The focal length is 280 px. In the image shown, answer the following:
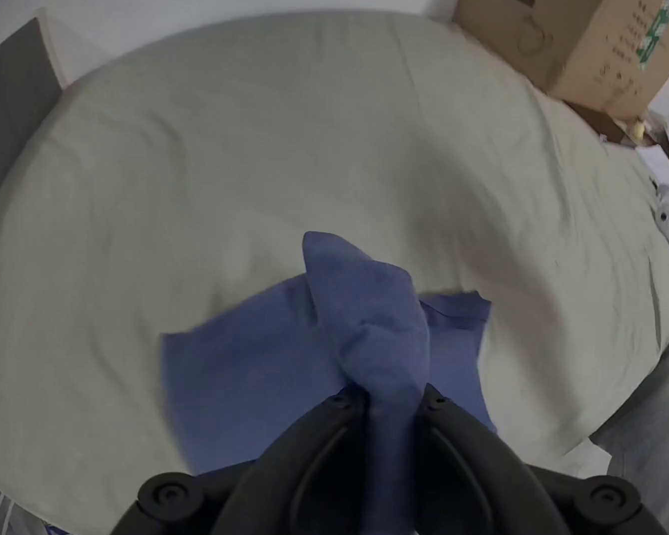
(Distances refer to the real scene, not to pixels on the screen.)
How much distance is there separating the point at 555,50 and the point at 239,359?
85.6 cm

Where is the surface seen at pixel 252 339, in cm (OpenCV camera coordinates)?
(-6.4, 5.5, 21.2)

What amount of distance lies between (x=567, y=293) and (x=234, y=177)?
1.303 ft

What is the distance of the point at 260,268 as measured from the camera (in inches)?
9.94

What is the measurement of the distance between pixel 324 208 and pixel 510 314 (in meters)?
0.21

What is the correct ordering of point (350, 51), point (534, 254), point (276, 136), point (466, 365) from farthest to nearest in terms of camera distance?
point (350, 51) > point (276, 136) > point (534, 254) > point (466, 365)

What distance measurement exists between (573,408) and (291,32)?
34.93 inches

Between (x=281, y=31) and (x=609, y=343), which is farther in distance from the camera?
(x=281, y=31)

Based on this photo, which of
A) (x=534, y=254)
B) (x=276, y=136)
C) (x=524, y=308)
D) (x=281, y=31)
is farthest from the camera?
(x=281, y=31)

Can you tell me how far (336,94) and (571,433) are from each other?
1.749ft

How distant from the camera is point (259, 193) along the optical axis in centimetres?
29.3

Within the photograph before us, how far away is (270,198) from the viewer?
0.29 metres

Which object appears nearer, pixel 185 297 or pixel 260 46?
pixel 185 297

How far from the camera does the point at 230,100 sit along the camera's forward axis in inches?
15.18

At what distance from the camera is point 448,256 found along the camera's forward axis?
0.847 feet

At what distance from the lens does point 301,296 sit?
0.746ft

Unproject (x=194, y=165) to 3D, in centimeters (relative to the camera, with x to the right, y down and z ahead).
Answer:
(-17.8, -12.2, 31.6)

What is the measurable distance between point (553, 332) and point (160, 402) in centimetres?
36.8

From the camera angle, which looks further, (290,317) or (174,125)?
(174,125)

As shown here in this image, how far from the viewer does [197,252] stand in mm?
260

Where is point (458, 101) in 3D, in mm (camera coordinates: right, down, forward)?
(199, -288, 399)

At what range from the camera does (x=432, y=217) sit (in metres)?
0.28

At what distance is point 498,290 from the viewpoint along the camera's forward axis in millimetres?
242
